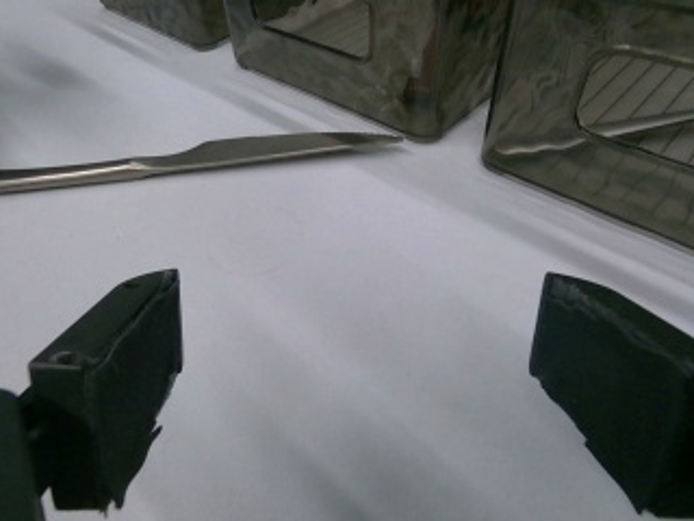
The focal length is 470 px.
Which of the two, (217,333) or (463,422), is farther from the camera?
(217,333)

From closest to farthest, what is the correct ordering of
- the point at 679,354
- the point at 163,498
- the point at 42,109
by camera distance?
the point at 679,354 < the point at 163,498 < the point at 42,109

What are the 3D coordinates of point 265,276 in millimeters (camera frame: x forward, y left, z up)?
(175, 31, -6)

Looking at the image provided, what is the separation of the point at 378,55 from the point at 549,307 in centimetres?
15.5

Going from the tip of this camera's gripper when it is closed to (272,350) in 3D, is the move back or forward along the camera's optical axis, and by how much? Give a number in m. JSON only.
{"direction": "forward", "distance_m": 0.041}

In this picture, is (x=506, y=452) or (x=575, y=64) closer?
(x=506, y=452)

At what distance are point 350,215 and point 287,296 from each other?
0.046m

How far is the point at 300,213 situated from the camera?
19.7 cm

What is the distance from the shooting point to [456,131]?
22.9cm

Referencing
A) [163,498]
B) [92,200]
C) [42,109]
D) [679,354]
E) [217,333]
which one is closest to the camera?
[679,354]

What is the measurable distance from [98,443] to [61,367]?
0.038ft

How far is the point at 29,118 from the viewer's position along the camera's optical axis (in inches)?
10.46

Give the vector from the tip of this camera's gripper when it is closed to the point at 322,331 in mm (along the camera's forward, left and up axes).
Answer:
(45, 8, -17)

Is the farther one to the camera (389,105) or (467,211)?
(389,105)

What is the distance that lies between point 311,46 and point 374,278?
13.4cm

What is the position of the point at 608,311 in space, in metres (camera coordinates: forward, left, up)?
(0.081, -0.043, -0.008)

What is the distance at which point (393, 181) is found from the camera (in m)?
0.207

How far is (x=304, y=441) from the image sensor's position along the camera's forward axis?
0.133m

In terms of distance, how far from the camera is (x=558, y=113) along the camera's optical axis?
0.179 m

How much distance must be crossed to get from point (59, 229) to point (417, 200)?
0.512 ft

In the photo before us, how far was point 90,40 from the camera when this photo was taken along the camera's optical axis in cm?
33.7

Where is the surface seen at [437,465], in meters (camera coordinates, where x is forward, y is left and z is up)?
(0.128, -0.024, -0.055)

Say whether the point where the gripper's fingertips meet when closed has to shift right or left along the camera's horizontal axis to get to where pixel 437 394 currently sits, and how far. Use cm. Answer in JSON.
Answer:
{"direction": "right", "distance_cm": 2.6}

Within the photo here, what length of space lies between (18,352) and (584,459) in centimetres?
18.1

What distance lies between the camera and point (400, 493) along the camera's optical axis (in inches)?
4.85

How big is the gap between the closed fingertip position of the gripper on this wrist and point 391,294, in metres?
0.056

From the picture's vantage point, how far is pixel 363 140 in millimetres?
219
